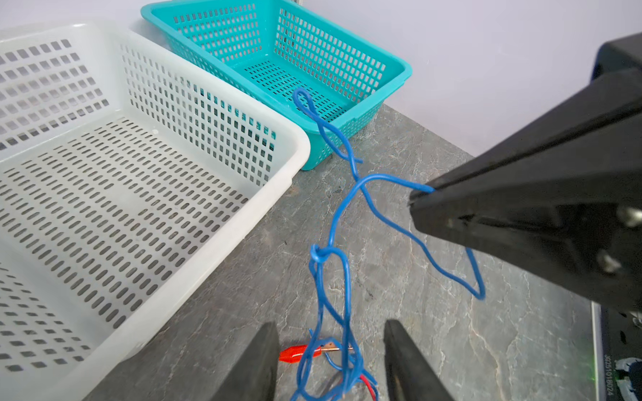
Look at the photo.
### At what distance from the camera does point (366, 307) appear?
10.4 in

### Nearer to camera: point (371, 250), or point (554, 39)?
Point (371, 250)

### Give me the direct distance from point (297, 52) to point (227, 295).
17.8 in

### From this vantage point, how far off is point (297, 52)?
19.6 in

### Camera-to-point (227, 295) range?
9.8 in

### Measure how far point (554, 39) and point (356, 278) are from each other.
18.0 in

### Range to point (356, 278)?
11.1 in

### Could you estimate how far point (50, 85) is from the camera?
11.8 in

